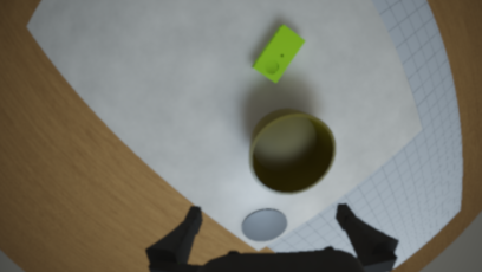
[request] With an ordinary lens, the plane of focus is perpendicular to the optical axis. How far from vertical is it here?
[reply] Approx. 68°.
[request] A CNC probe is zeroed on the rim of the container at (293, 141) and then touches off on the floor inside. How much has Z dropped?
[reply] Approx. 4.7 cm.
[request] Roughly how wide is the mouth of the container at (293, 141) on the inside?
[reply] Approx. 11.1 cm.
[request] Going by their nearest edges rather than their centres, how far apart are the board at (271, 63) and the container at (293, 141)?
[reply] Approx. 3.7 cm.
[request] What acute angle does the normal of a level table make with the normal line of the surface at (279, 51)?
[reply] Approx. 1°.
